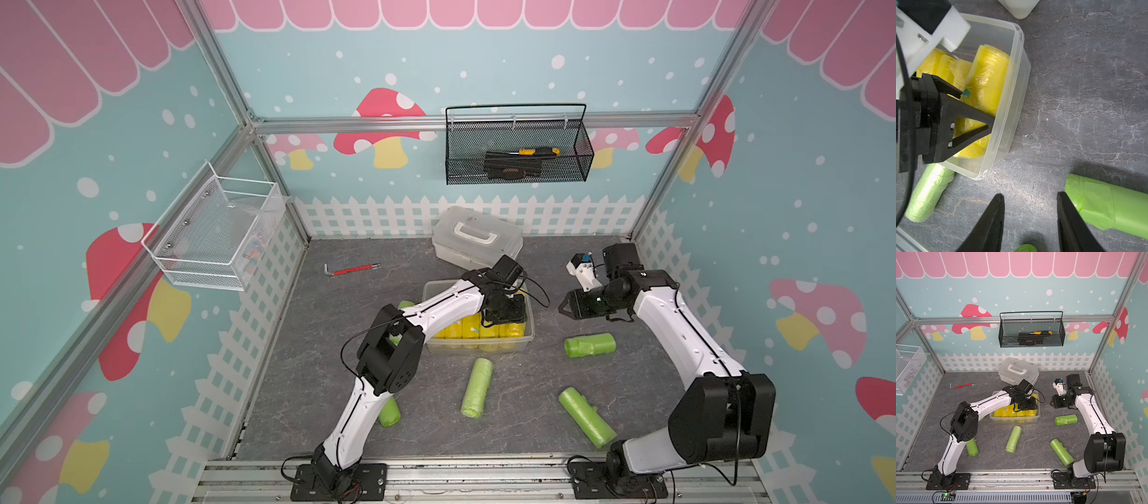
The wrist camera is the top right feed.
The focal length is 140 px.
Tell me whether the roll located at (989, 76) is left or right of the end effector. Left
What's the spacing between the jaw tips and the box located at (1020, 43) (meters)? ~0.166 m
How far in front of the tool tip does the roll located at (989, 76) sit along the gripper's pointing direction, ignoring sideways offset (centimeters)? ~13.4 cm
